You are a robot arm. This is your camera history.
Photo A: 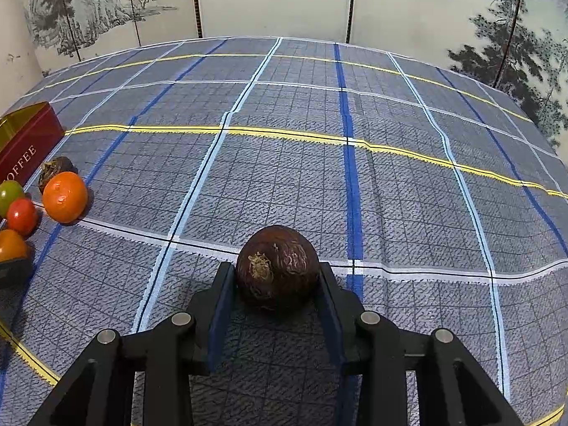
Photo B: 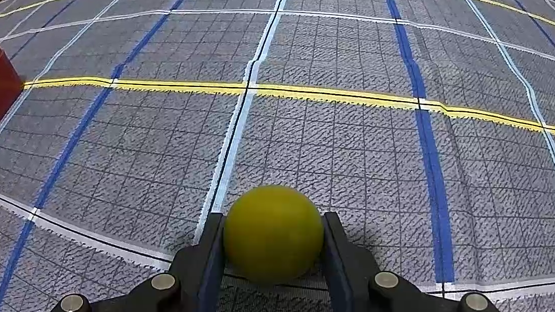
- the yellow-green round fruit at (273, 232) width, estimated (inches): 1.3
